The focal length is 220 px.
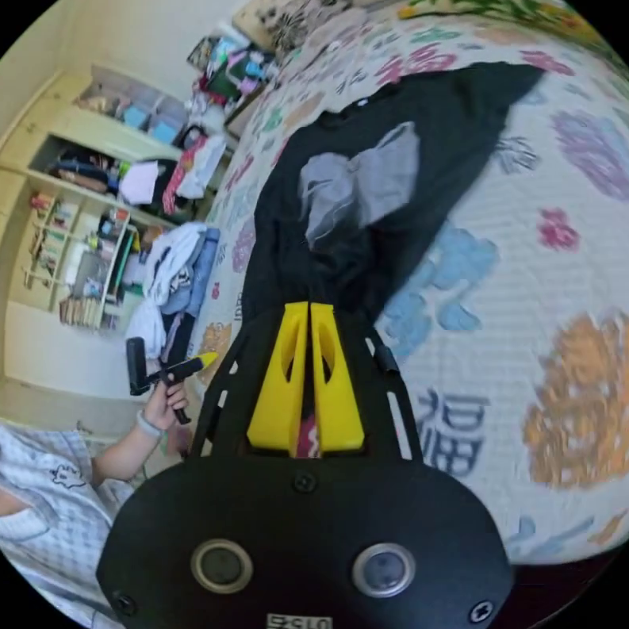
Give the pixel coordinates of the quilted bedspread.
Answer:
(561, 296)

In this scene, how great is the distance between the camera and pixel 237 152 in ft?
2.479

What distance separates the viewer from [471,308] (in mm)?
158

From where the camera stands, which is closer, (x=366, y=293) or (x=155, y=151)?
(x=366, y=293)

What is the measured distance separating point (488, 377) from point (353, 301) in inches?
5.72

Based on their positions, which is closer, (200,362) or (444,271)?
(444,271)

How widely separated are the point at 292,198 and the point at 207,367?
37.4cm

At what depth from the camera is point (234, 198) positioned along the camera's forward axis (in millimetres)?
553

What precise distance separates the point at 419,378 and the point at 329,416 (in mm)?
139

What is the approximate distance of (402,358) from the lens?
187 mm

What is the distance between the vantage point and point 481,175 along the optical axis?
0.158 meters

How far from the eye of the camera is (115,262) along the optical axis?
1.372 metres

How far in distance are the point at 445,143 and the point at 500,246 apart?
141 mm

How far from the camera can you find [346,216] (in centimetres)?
25.9

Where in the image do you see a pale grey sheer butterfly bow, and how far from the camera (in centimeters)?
[360,186], 25.2 centimeters

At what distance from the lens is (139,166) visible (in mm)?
1002

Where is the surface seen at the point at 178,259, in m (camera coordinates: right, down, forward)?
(-0.312, -0.124, 0.443)

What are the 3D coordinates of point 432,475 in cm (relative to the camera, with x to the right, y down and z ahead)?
(3.1, 4.2, 4.5)

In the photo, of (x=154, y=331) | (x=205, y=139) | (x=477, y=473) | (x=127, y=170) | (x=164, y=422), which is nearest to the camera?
(x=477, y=473)
